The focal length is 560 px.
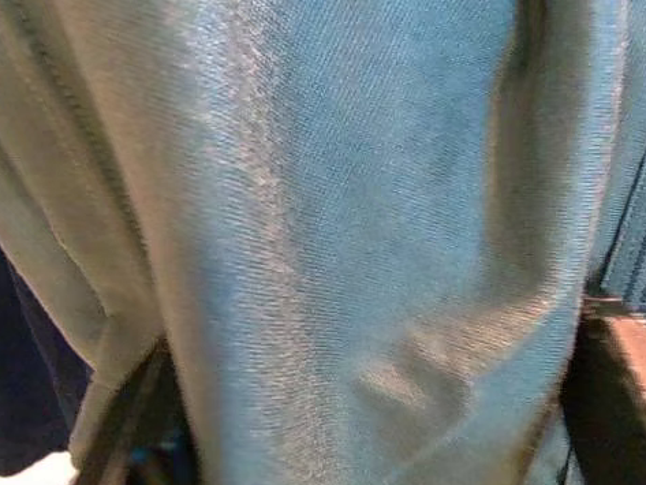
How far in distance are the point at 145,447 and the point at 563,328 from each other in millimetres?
58

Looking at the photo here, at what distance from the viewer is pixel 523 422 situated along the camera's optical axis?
9.2cm

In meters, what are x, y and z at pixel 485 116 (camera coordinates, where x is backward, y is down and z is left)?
(-0.073, -0.017, -0.022)

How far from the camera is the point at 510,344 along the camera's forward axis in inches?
3.22

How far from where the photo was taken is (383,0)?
70 millimetres

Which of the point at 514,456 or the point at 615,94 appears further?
the point at 514,456

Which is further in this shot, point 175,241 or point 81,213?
point 81,213

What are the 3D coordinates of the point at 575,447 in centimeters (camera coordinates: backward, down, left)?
(-8.1, 3.0, -3.7)

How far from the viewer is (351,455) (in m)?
0.086

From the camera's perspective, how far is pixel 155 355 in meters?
0.083

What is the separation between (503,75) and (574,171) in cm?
1.6

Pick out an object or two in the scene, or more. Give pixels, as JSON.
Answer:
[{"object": "fabric", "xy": [323, 205]}]

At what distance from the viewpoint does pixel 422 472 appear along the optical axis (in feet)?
0.308

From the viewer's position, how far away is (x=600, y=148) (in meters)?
0.071

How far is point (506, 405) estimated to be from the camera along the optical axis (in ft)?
0.297

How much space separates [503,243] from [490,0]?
0.033 metres

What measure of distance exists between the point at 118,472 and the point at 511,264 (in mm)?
57
